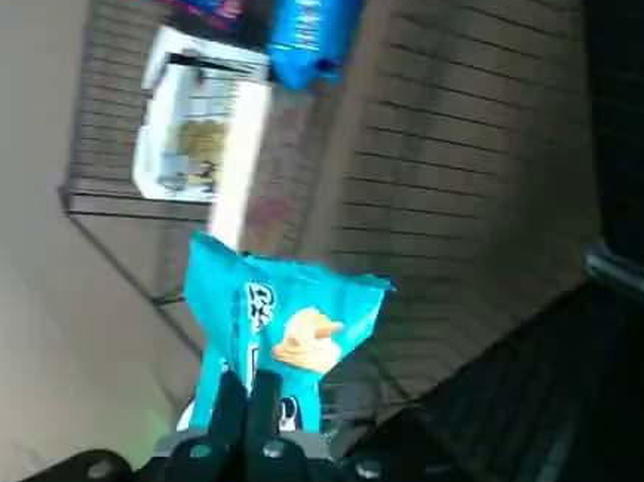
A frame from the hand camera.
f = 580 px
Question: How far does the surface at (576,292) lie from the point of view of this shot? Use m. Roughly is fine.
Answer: The depth is 1.01 m.

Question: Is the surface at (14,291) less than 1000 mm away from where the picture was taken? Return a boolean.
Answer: True

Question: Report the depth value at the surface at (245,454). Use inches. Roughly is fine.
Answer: Its depth is about 4 in.

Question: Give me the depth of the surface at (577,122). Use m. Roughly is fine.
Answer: It's about 0.85 m away.

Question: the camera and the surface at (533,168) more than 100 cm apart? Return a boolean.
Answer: False

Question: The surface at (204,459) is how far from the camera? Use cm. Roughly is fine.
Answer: 11 cm or so.

